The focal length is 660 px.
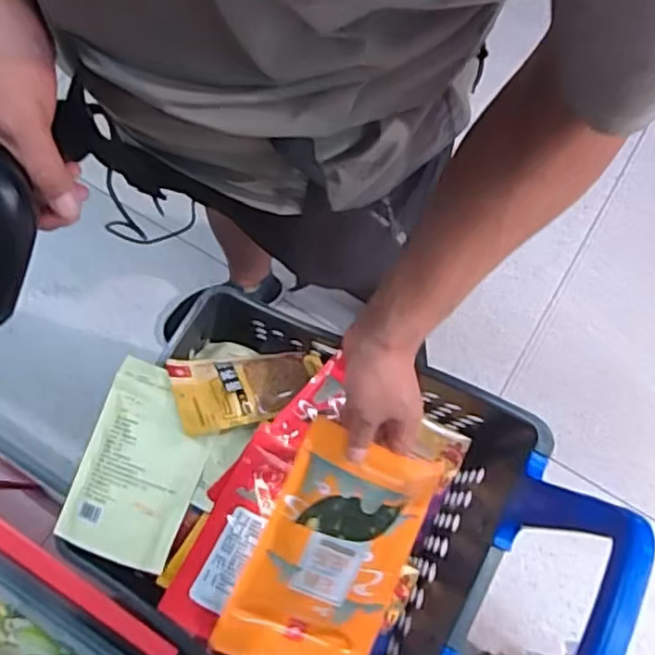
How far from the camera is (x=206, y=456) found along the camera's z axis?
0.785 m

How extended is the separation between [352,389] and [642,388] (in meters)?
1.007

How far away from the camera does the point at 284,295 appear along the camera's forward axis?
1.358 m

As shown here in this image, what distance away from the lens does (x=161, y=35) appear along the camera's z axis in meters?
0.341

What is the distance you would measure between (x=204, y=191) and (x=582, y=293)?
41.61 inches

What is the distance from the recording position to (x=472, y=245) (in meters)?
0.473

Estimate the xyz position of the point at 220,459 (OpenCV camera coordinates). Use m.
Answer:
(-0.125, 0.155, 0.787)

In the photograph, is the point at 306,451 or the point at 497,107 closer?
the point at 497,107

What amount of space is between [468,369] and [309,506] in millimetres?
794

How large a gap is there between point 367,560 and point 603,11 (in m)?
0.481

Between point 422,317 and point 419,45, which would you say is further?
point 422,317

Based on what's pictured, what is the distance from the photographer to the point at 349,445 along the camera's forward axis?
1.874ft

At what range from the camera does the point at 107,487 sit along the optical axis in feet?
2.529

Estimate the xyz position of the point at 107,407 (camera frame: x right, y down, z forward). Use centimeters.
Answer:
(-26.5, 9.6, 80.7)

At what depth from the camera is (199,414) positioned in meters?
0.792

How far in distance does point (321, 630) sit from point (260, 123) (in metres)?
0.451

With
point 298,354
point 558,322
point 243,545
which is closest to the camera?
point 243,545

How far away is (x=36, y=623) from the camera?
2.492 ft

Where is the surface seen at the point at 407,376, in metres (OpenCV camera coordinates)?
(0.065, 0.039, 0.534)

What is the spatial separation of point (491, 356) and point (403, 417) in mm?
830

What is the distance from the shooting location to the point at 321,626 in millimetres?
605

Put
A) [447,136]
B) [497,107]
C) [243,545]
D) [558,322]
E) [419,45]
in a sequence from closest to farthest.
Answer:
[419,45]
[497,107]
[447,136]
[243,545]
[558,322]

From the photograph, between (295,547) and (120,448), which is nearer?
(295,547)
